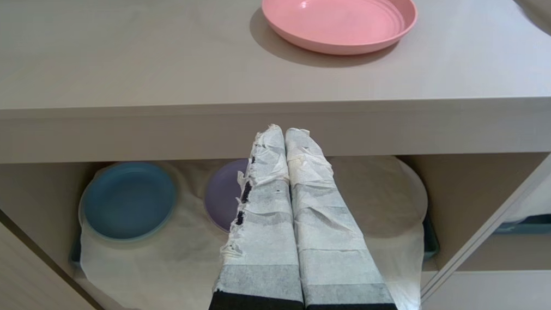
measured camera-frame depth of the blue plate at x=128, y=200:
74.9 centimeters
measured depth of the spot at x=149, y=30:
45.7 centimeters
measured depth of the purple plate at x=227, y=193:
77.0 centimeters
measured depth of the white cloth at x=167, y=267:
69.3 centimeters
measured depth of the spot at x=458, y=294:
85.1 centimeters
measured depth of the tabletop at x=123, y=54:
42.3 centimeters
